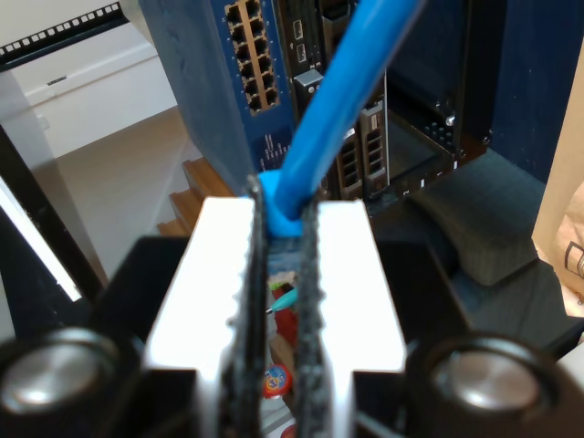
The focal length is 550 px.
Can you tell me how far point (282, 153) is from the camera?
1.516 feet

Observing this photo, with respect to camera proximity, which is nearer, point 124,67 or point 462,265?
point 462,265

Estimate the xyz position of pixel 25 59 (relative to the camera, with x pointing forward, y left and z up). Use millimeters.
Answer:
(931, 455, 262)

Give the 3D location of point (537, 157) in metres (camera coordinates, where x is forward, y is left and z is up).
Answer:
(0.550, -0.235, 0.059)

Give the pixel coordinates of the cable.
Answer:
(315, 119)

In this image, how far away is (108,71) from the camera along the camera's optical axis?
3022 mm

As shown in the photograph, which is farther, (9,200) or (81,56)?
(81,56)

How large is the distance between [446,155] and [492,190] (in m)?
0.588

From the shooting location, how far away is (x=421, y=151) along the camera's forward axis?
62.0cm

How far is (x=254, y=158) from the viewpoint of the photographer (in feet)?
1.482

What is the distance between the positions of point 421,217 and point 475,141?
0.579 m

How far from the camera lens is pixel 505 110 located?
1.861ft

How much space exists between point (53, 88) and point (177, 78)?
8.845ft

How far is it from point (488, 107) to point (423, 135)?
0.080 metres

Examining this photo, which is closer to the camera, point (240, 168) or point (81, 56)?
point (240, 168)

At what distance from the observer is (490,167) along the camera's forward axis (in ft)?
3.880

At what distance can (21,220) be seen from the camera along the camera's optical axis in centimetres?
37.9

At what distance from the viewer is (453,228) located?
110.8 cm
